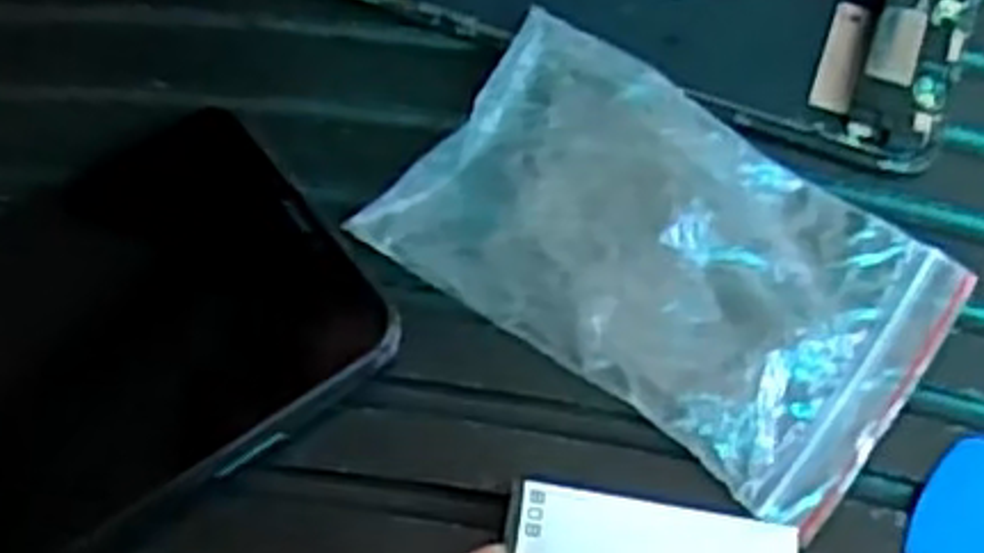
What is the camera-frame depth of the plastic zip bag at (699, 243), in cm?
27.7
